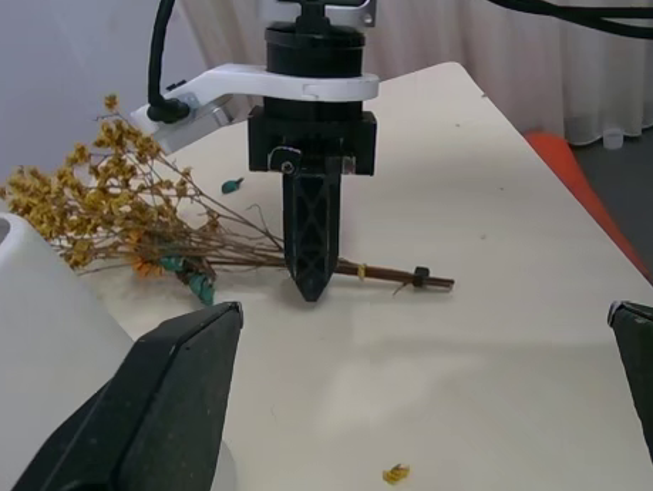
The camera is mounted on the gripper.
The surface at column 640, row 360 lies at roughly 89 millimeters from the camera.
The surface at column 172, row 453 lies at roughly 72 millimeters from the camera.
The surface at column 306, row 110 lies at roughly 279 millimeters from the camera.
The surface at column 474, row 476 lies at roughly 218 millimeters from the camera.
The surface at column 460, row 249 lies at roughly 345 millimeters from the camera.
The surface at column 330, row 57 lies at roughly 268 millimeters from the camera.
